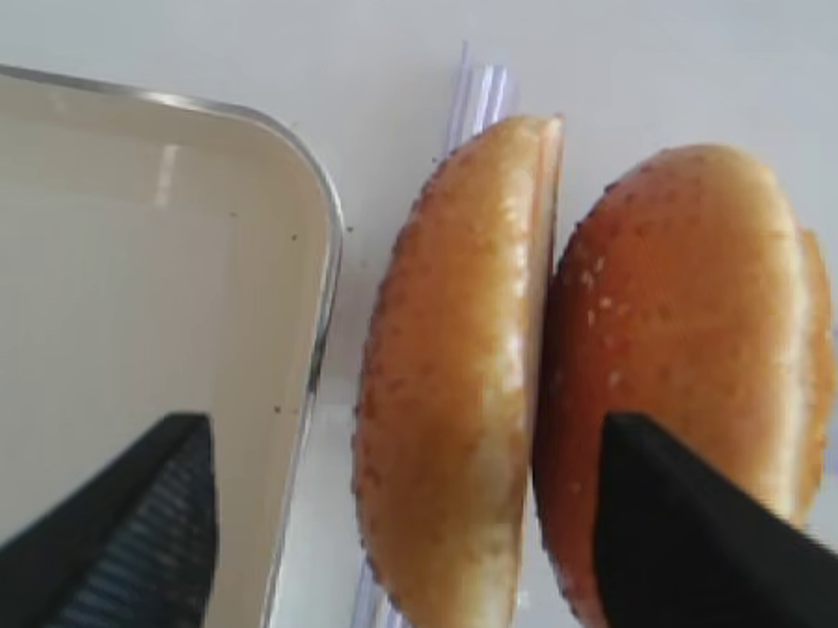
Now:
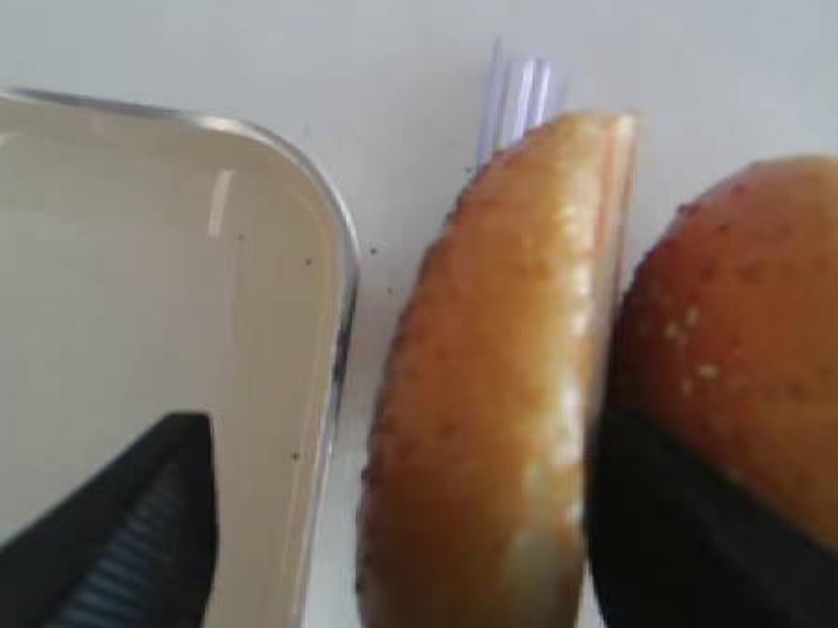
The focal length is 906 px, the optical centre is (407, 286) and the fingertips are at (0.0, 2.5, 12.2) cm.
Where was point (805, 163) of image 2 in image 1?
[696, 149]
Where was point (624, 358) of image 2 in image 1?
[554, 305]
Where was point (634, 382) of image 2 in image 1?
[556, 319]
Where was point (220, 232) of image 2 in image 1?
[214, 207]
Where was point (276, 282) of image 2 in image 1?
[266, 253]
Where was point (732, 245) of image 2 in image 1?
[633, 209]
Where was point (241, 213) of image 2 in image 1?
[233, 191]
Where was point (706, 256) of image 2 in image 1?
[615, 219]
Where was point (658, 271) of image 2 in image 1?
[582, 235]
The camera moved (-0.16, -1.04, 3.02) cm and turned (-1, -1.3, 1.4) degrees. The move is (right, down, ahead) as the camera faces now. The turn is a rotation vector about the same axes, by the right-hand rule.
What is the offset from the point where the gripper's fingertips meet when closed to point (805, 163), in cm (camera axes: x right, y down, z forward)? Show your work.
Same point in image 1: (696, 149)
Lens distortion: small
With the camera's turn undone = (696, 149) rotated by (1, 1.3, -1.4) degrees = (716, 124)
Disparity in x = 716 - 805 = -89 px
Pixels from centre = 716 - 407 = 309 px
Depth = (focal length · move right - pixels from centre · move ahead) / disparity = (906 · (-0.16) - 309 · 3.02) / (-89) = (-144.96 - 933.18) / (-89) = -1078.14 / (-89) = 12.1 cm
Right of the camera = (x - centre x) · depth / focal length = (805 - 407) · 12.1 / 906 = 5.3 cm
Down from the camera = (y - centre y) · depth / focal length = (163 - 286) · 12.1 / 906 = -1.6 cm
From the fingertips = (right, down, depth) - fingertips = (5.3, -1.6, 12.1) - (0.0, 2.5, 12.2) = (5.3, -4.1, -0.1) cm
Would the fingertips close on that exact spot? no
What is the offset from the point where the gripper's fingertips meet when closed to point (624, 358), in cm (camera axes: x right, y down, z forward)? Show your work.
Same point in image 1: (554, 305)
Lens distortion: small
With the camera's turn undone = (554, 305) rotated by (1, 1.3, -1.4) degrees = (575, 285)
Disparity in y = 285 - 358 = -73 px
Pixels from centre = 285 - 286 = -1 px
Depth = (focal length · move down - pixels from centre · move ahead) / disparity = (906 · (-1.04) - (-1) · 3.02) / (-73) = (-942.24 - (-3.02)) / (-73) = -939.22 / (-73) = 12.9 cm
Right of the camera = (x - centre x) · depth / focal length = (624 - 407) · 12.9 / 906 = 3.1 cm
Down from the camera = (y - centre y) · depth / focal length = (358 - 286) · 12.9 / 906 = 1.0 cm
From the fingertips = (right, down, depth) - fingertips = (3.1, 1.0, 12.9) - (0.0, 2.5, 12.2) = (3.1, -1.5, 0.7) cm
Would the fingertips close on that exact spot? maybe
